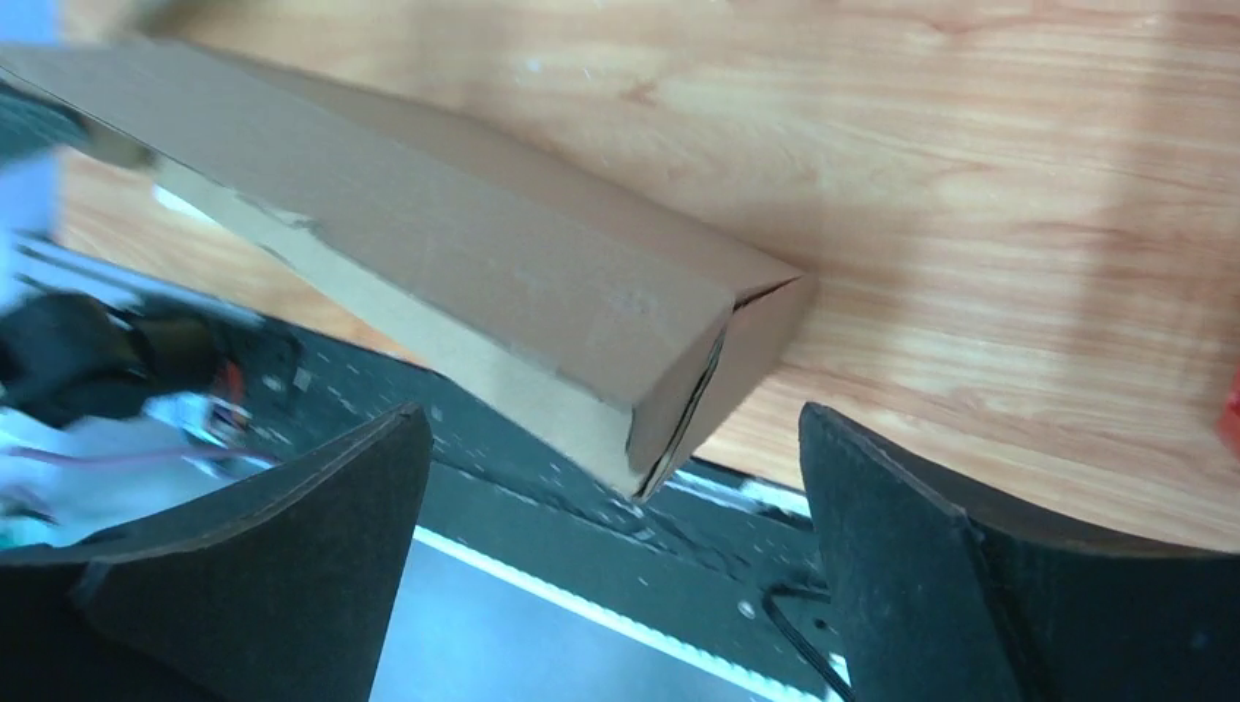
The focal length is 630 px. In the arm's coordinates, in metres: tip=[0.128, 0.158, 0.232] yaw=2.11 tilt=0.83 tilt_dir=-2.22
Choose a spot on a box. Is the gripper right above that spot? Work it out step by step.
Box: at (591, 310)
Where the gripper would land: (588, 423)
Gap right in the image: about -0.007 m
Gap up in the image: about 0.025 m
Image right, in the arm's axes = (cos(yaw), sin(yaw)) = (cos(2.11), sin(2.11)) = (-0.513, 0.858)
Image up, in the arm's axes = (-sin(yaw), cos(yaw)) = (-0.858, -0.513)
Move = gap right * image right + gap up * image up = -0.007 * (-0.513, 0.858) + 0.025 * (-0.858, -0.513) = (-0.018, -0.019) m
Target = tip + move = (0.128, 0.158) + (-0.018, -0.019) = (0.110, 0.139) m
Length of the move = sqrt((-0.018)^2 + (-0.019)^2) = 0.026 m
Lined up (within 0.02 m)? 0.026 >= 0.02, so no
